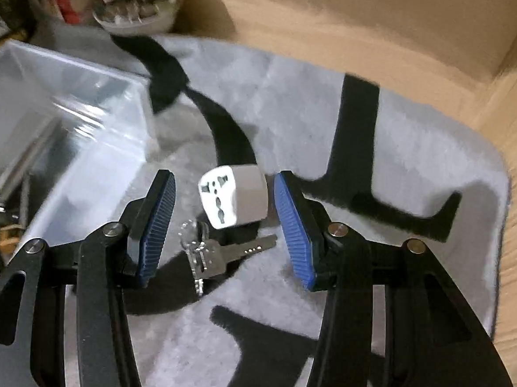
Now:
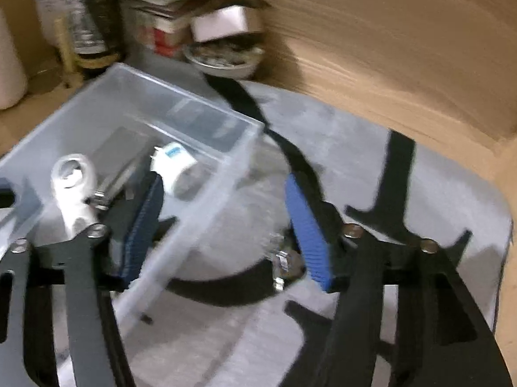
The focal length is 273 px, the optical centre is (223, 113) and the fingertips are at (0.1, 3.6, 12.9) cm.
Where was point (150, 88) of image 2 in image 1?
[46, 63]
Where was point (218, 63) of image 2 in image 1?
[126, 20]
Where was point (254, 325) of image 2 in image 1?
[177, 337]
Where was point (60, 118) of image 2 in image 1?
out of view
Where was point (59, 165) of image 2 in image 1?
out of view
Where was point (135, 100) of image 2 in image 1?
[35, 79]
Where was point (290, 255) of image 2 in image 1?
[210, 247]
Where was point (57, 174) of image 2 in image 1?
out of view
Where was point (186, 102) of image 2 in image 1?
[85, 72]
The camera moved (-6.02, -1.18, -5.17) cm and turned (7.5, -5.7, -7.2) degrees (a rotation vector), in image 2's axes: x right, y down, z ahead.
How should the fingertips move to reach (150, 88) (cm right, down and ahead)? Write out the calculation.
Match in image 1: (46, 63)
Lens distortion: too large to triangulate
Depth ≈ 25.9 cm
Right of the camera ≈ -7.1 cm
Down from the camera ≈ -2.4 cm
Offset = (right, down, depth) - fingertips = (-7.1, -2.4, 25.9) - (0.1, 3.6, 12.9) = (-7.2, -6.0, 13.0) cm
Would closing now pinch that exact spot? no
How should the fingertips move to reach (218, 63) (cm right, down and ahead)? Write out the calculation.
Match in image 1: (126, 20)
Lens distortion: too large to triangulate
Depth ≈ 34.4 cm
Right of the camera = (x - centre x) * depth / focal length = (218 - 223) * 34.4 / 273 = -0.6 cm
Down from the camera = (y - centre y) * depth / focal length = (63 - 113) * 34.4 / 273 = -6.3 cm
Offset = (right, down, depth) - fingertips = (-0.6, -6.3, 34.4) - (0.1, 3.6, 12.9) = (-0.7, -9.9, 21.5) cm
Would closing now pinch that exact spot? no
